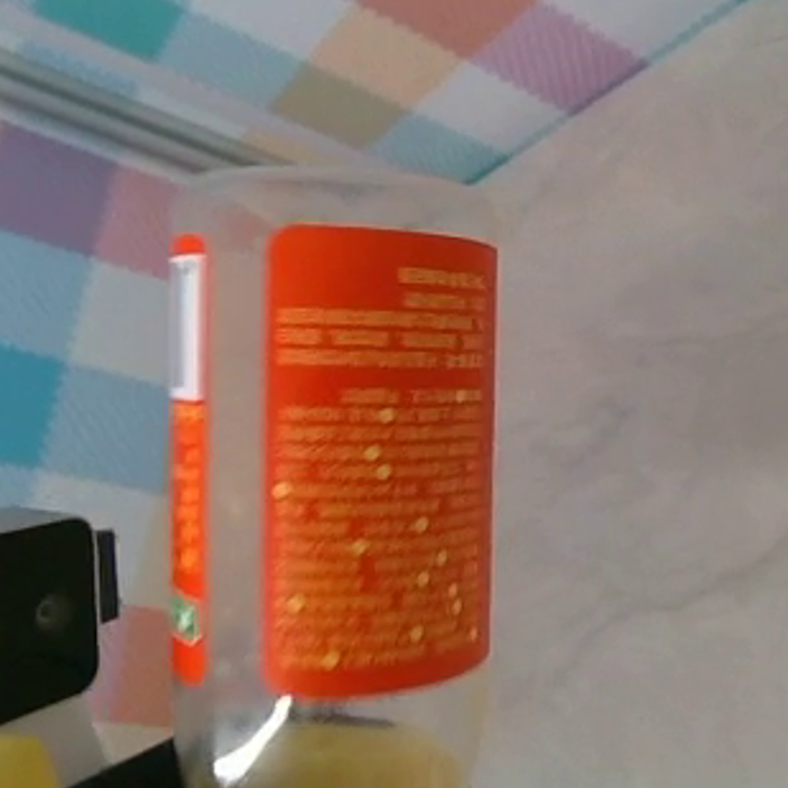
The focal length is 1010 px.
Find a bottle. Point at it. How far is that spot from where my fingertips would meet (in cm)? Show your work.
Where the fingertips would meet: at (554, 781), depth ~ 9.3 cm
Bottle: at (332, 291), depth ~ 15.5 cm
Ahead = object depth - fingertip depth = 15.5 - 9.3 = 6.2 cm
Right of the fingertips ~ -3.3 cm
Down from the fingertips ~ -5.2 cm
Total distance = sqrt(ahead**2 + right**2 + down**2) = sqrt(6.2**2 + (-3.3)**2 + (-5.2)**2) = 8.7 cm
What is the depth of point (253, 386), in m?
0.157
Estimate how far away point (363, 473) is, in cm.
15.8
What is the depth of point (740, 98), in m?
0.564
